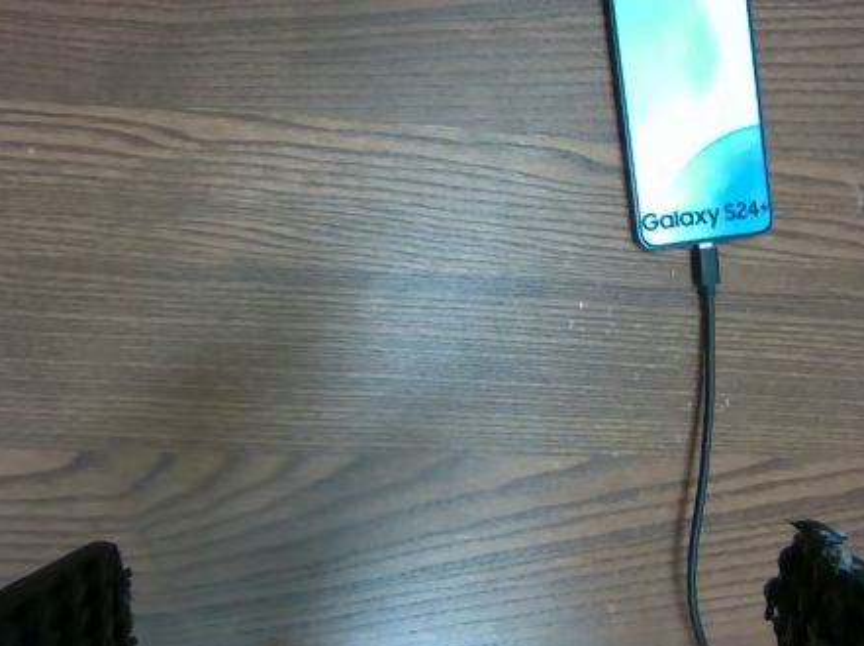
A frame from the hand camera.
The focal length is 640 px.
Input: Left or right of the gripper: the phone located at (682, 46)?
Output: Right.
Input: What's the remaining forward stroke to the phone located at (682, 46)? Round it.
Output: 0.29 meters.
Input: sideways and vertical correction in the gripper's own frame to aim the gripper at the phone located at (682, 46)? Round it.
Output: Right: 0.13 meters; up: 0.07 meters.
